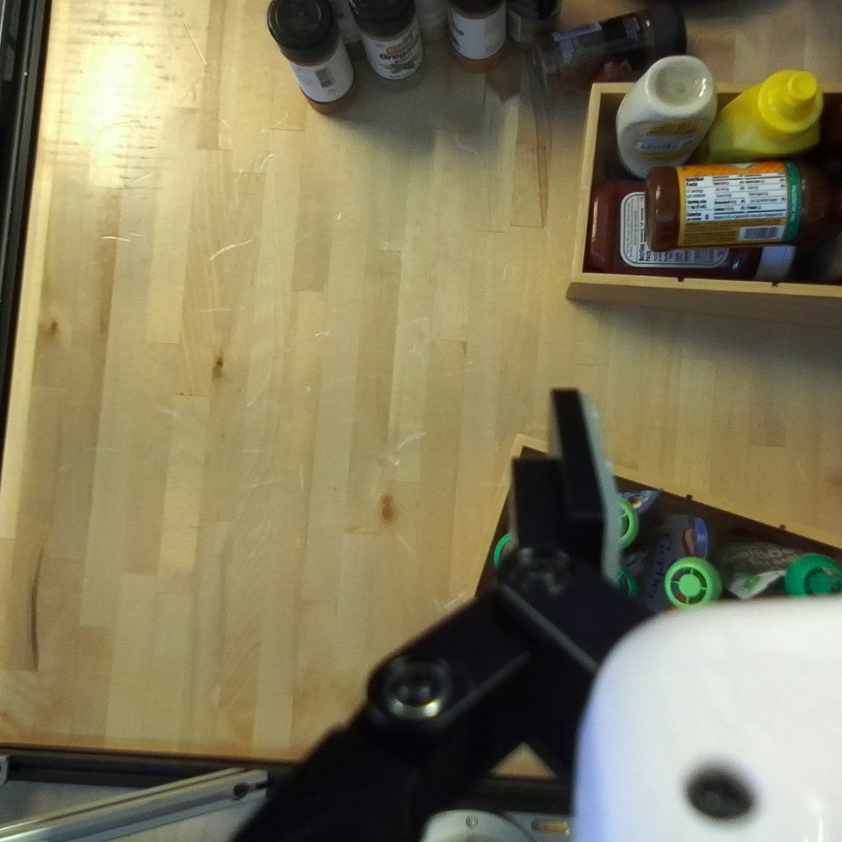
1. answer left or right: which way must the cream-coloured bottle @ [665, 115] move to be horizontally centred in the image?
Left
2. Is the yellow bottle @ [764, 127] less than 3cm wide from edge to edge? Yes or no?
No
